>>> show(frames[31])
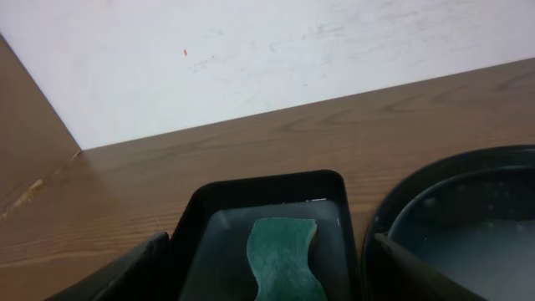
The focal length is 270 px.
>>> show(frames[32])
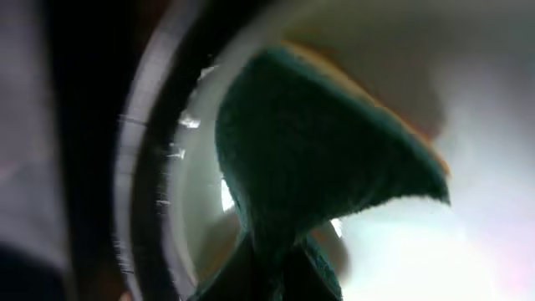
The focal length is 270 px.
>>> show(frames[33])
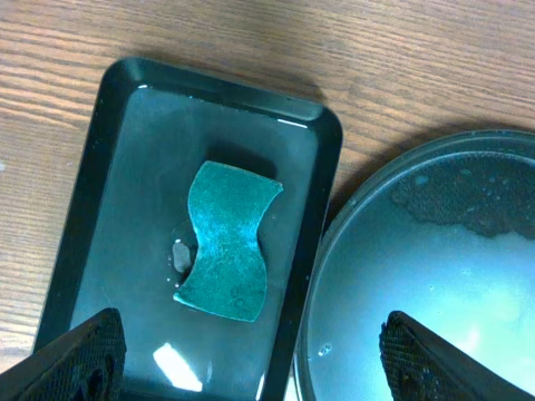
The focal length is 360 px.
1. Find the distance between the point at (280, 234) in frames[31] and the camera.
270mm
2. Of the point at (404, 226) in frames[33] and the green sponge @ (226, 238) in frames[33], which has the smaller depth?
the green sponge @ (226, 238) in frames[33]
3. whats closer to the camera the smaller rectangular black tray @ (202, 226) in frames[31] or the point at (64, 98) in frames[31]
the smaller rectangular black tray @ (202, 226) in frames[31]
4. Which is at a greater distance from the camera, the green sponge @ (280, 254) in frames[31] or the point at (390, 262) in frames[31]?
the green sponge @ (280, 254) in frames[31]
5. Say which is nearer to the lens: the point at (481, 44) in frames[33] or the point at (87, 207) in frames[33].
the point at (87, 207) in frames[33]
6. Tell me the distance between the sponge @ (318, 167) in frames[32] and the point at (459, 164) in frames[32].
50mm
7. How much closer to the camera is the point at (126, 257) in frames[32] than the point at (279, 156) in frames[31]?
318mm
